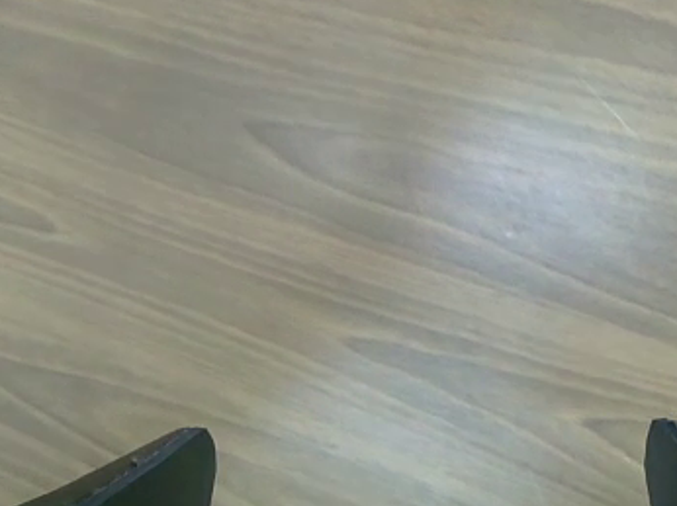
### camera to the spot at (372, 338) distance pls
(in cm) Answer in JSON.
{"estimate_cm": 29.8}

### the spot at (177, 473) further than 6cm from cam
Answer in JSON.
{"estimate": true}

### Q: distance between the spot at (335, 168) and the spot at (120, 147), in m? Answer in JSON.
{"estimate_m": 0.103}

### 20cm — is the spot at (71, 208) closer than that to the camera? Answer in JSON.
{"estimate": false}

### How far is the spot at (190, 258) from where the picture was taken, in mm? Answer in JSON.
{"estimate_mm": 335}

